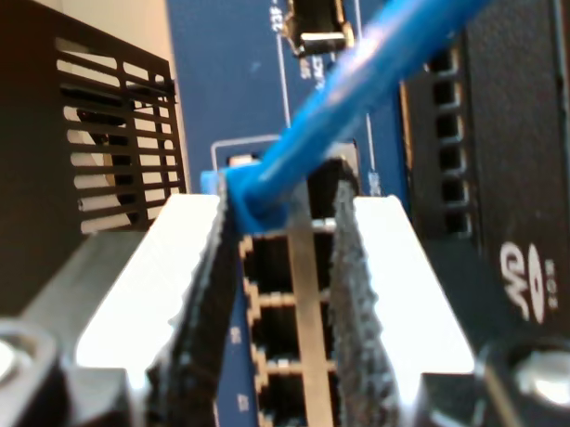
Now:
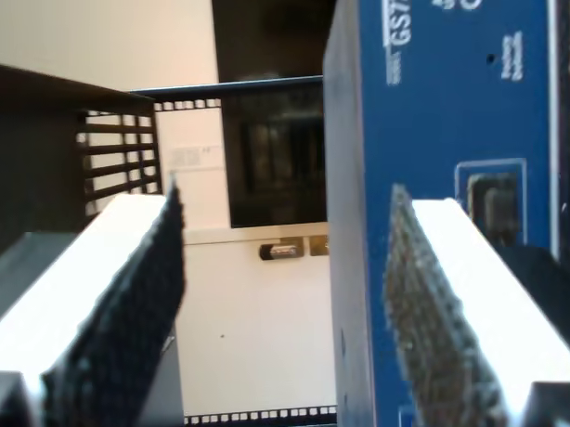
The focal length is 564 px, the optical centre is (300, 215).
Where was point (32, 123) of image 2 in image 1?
out of view
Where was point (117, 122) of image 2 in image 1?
[118, 66]
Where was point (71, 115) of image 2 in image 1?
[53, 40]
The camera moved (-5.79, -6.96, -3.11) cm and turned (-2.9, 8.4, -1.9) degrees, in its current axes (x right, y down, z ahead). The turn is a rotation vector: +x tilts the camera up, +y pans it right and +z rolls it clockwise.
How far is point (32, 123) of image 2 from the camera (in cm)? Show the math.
In image 1: out of view, so can't triangulate
Depth by eye ~ 30.5 cm
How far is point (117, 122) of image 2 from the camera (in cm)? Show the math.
In image 1: (118, 66)
Lens distortion: small
Without the rotation = (118, 66) rotated by (2.9, -8.4, 1.9) degrees = (24, 17)
Shift in y = 17 - 122 = -105 px
Pixels from centre = 17 - 215 = -198 px
Depth = (focal length * move down - pixels from centre * move ahead) / shift = (564 * (-6.96) - (-198) * (-3.11)) / (-105) = (-3925.44 - 615.78) / (-105) = -4541.22 / (-105) = 43.2 cm
